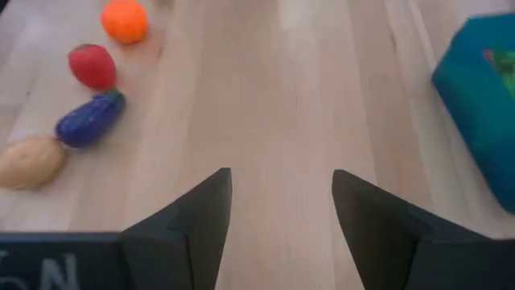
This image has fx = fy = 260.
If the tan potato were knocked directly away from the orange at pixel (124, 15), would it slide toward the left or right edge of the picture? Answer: Left.
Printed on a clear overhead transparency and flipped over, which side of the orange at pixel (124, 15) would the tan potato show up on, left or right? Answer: Right.
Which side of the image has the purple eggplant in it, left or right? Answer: Left.
